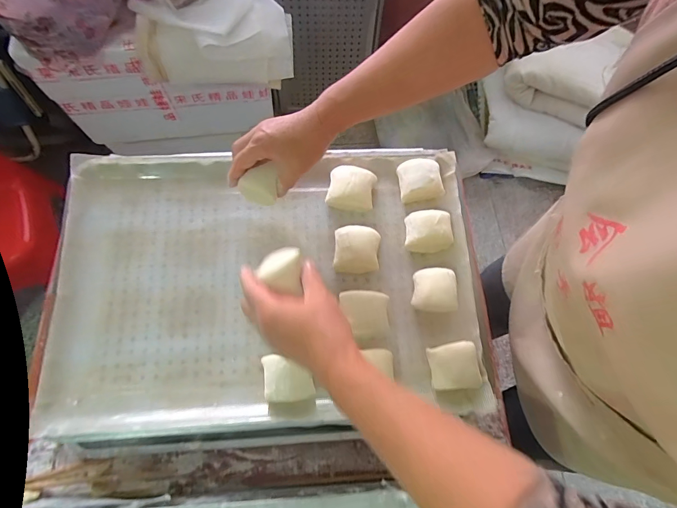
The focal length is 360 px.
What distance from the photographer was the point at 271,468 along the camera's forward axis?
0.528 m

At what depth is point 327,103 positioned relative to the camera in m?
0.410

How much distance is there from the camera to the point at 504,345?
4.040 feet

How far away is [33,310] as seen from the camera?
1.195 meters

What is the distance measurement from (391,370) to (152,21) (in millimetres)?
948

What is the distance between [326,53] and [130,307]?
1097 millimetres

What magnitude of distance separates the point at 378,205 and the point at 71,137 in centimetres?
134.7

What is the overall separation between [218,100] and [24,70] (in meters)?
0.460

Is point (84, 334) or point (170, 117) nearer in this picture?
point (84, 334)

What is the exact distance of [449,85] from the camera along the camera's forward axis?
0.399 m

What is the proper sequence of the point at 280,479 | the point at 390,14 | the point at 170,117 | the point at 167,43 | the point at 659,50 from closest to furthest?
the point at 659,50, the point at 280,479, the point at 167,43, the point at 170,117, the point at 390,14

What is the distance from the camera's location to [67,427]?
45.4 centimetres

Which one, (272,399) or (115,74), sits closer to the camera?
(272,399)

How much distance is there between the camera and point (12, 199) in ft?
3.416

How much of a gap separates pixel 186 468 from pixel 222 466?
0.051m

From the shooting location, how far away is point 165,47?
0.871 m

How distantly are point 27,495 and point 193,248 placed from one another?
1.306 feet

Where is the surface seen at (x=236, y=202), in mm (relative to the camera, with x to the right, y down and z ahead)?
(-156, -79, 558)

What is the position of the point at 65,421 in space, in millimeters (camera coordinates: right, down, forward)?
(-341, 210, 456)

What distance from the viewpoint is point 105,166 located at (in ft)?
1.806

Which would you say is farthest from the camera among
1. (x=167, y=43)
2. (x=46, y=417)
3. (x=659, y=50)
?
(x=167, y=43)

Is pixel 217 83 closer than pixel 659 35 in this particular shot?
No

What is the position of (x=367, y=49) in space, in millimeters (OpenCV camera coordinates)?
(100, -700, 1249)
